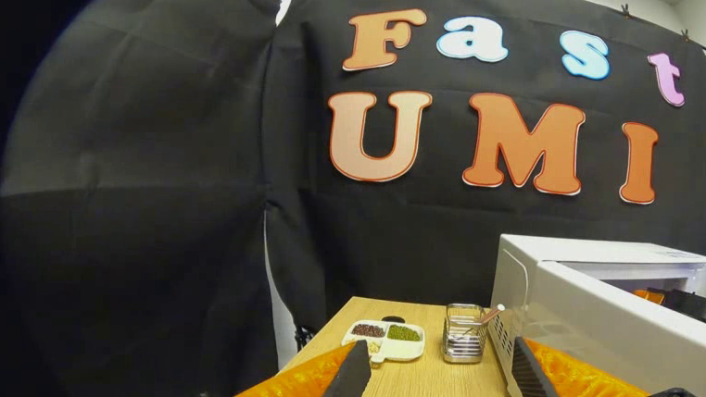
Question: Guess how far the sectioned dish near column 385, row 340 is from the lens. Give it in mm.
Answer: Looks like 531 mm.

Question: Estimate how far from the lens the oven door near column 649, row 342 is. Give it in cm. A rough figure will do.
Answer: It's 10 cm away.

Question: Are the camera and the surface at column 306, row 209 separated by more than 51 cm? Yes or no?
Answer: yes

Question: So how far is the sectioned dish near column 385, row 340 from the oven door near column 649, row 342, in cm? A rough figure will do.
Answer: I get 50 cm.

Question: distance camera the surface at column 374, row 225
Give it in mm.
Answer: The camera is 900 mm from the surface at column 374, row 225.

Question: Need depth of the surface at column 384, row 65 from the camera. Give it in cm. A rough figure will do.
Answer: 89 cm from the camera.

